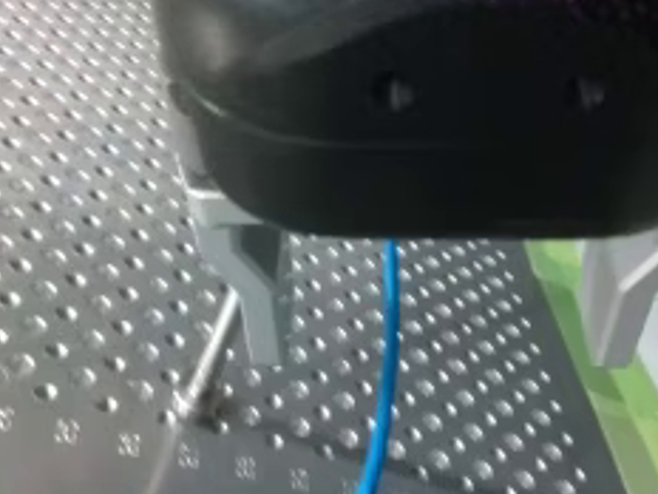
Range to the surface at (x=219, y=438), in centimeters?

About 30 centimeters.

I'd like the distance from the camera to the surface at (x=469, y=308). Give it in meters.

I'd estimate 0.44 meters.

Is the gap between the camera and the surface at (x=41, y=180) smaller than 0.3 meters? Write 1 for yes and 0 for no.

0

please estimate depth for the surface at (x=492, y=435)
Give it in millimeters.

Approximately 361 millimeters.

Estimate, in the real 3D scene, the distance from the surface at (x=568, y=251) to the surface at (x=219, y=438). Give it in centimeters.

About 30 centimeters, straight-line.

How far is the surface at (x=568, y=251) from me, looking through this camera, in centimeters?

The camera is 53 centimeters from the surface at (x=568, y=251).

